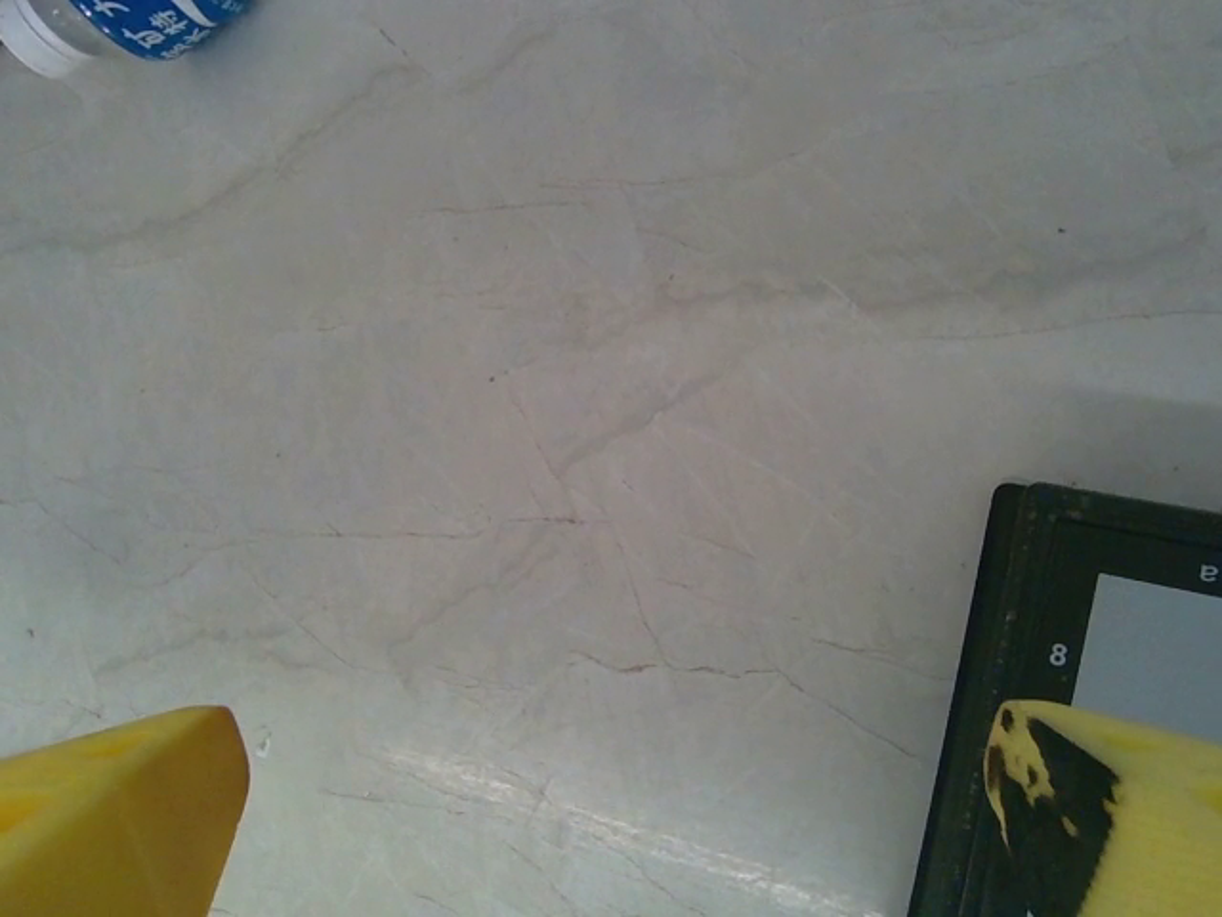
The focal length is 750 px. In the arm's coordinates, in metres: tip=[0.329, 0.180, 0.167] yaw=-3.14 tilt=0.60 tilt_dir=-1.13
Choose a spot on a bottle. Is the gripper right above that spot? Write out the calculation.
Bottle: at (52, 37)
Spot straight below the gripper: (748, 606)
Gap right in the image ≈ -0.257 m
Gap up in the image ≈ 0.218 m
Image right, in the arm's axes = (cos(yaw), sin(yaw)) = (cos(-3.14), sin(-3.14)) = (-1.000, -0.002)
Image up, in the arm's axes = (-sin(yaw), cos(yaw)) = (0.002, -1.000)
Move = gap right × image right + gap up × image up = -0.257 × (-1.000, -0.002) + 0.218 × (0.002, -1.000) = (0.257, -0.217) m
Target = tip + move = (0.329, 0.180) + (0.257, -0.217) = (0.586, -0.037) m
Length of the move = √(0.257² + (-0.217)²) = 0.336 m
Lined up (within 0.02 m)? 0.336 ≥ 0.02, so no
